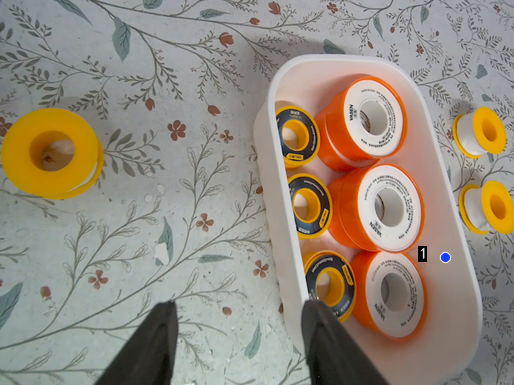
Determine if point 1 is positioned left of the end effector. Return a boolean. false
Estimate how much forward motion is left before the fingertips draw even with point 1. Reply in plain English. Looks like 12.5cm.
